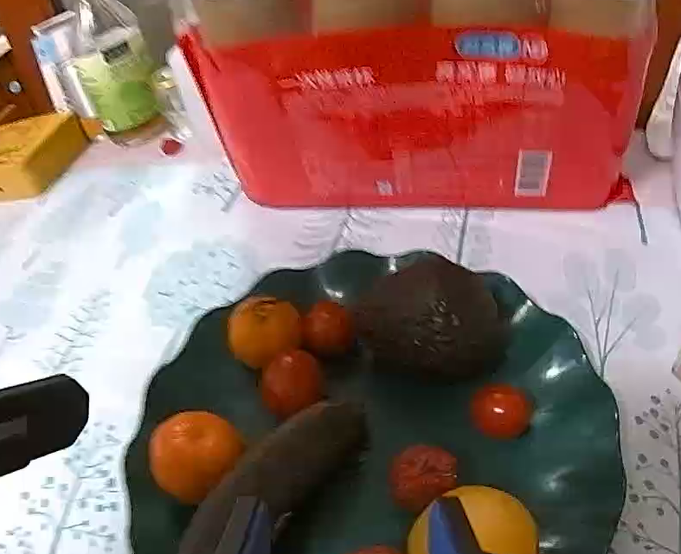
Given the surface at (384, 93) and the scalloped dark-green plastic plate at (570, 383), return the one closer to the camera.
the scalloped dark-green plastic plate at (570, 383)
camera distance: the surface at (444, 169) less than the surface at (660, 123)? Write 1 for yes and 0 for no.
1
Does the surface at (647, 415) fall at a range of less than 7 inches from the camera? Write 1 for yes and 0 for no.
0
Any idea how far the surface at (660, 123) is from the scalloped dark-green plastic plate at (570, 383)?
12.4 inches
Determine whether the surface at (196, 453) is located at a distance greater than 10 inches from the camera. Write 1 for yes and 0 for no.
0
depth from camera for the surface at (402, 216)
14.6 inches
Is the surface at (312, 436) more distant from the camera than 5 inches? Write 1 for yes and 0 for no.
1
